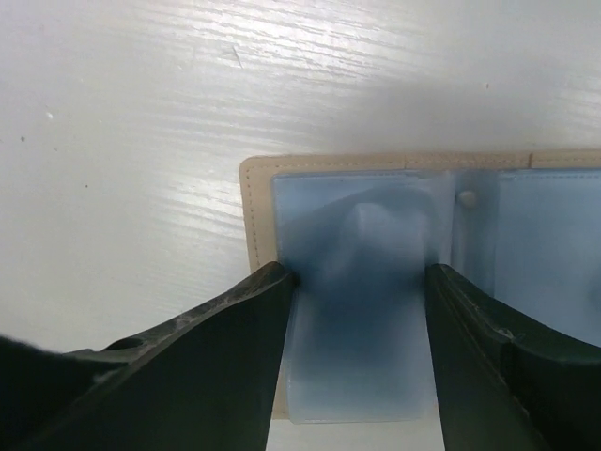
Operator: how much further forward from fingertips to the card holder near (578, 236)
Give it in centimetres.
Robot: 0.6 cm.
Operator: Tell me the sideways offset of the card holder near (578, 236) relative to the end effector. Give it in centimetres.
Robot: 7.9 cm to the right.
